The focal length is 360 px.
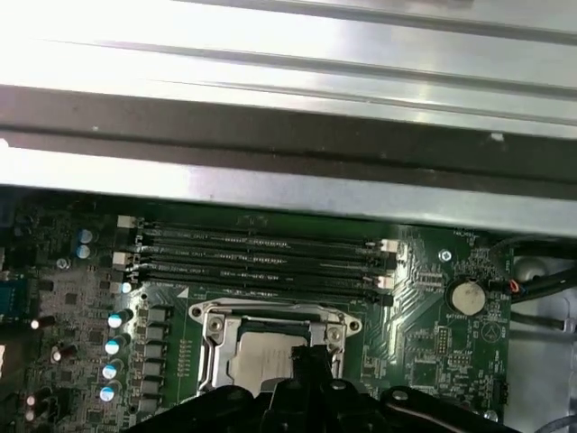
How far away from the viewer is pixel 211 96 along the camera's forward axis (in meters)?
0.242

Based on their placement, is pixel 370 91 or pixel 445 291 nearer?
pixel 445 291

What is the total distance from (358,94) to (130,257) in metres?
0.179

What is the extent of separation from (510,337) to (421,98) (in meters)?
0.170

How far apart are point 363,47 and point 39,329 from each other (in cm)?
27.3

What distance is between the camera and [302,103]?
243 millimetres

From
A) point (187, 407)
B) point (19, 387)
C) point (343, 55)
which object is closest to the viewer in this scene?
point (187, 407)

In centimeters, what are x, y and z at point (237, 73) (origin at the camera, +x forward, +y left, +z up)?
(24.2, 3.3, 10.0)

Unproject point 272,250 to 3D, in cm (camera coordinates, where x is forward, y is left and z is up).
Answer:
(21.2, 0.8, -1.8)

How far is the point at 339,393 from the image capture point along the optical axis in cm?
10.6

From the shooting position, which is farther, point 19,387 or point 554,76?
point 554,76

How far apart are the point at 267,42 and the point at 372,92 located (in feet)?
0.261

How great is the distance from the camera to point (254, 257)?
8.36 inches

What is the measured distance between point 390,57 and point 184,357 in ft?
0.777

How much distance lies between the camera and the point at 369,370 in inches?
8.39

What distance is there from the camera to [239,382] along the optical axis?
0.667ft

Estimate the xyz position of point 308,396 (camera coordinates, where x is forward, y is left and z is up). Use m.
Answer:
(0.104, -0.006, -0.051)

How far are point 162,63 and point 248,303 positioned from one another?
0.556 ft

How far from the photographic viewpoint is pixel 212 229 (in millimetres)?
213

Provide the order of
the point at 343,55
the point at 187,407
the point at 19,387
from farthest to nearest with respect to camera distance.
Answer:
the point at 343,55
the point at 19,387
the point at 187,407

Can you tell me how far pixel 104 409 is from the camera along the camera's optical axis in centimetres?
20.8

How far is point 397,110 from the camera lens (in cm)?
24.5

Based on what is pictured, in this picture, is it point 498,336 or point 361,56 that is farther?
point 361,56
